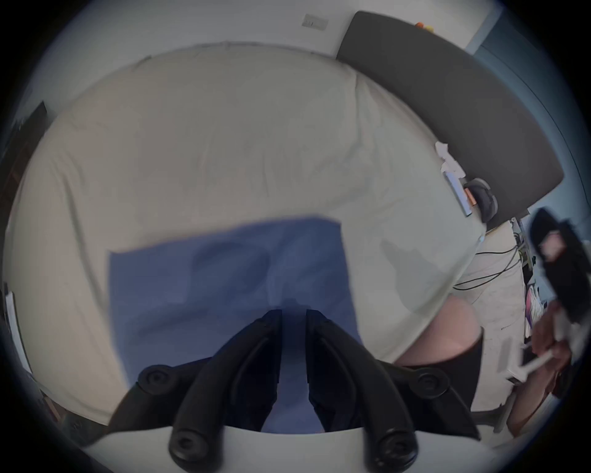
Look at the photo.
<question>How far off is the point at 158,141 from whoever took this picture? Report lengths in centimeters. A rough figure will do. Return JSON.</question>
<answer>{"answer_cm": 19}</answer>
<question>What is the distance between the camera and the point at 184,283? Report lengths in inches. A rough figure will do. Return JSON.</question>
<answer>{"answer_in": 6}</answer>
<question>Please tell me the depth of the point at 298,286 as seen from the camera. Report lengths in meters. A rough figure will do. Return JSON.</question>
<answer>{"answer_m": 0.17}</answer>
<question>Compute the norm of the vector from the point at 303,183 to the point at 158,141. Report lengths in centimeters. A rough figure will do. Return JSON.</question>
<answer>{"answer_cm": 23}</answer>
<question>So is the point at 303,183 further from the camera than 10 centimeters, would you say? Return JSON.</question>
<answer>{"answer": true}</answer>
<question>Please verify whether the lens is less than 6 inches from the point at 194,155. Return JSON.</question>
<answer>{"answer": false}</answer>
